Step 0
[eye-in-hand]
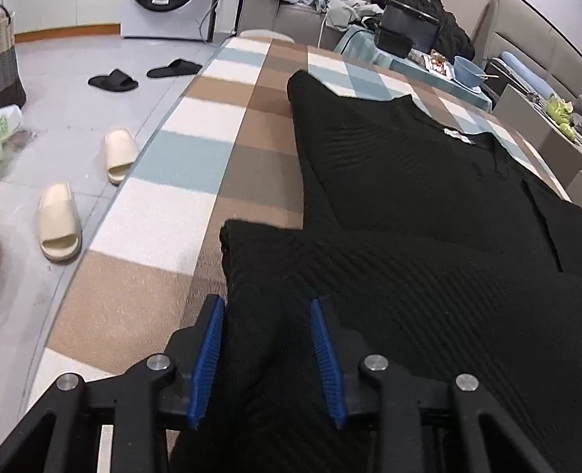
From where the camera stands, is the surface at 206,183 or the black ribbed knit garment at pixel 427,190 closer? The surface at 206,183.
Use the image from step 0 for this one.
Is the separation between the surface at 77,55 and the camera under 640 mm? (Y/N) N
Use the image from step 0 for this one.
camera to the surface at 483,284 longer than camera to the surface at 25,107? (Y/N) N
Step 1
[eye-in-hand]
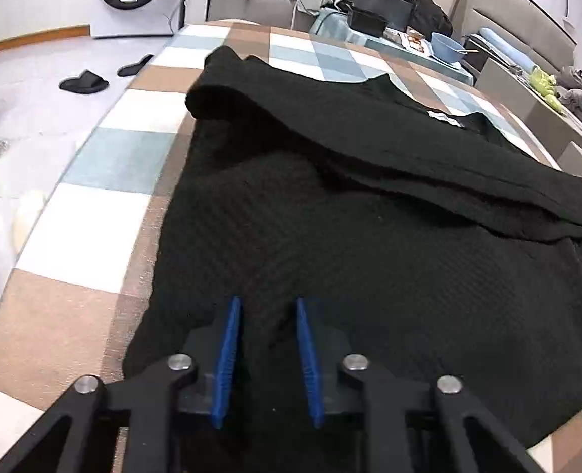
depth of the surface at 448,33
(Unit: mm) Estimated at 1407 mm.
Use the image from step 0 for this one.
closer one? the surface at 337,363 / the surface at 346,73 The surface at 337,363 is nearer.
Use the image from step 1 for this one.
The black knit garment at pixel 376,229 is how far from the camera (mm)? That's 183 mm.
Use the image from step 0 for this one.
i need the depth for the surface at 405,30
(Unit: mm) 1115 mm.
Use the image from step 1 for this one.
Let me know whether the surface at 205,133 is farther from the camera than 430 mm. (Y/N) N
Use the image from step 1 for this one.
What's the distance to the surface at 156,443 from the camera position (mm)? The camera is 49 mm from the surface at 156,443.
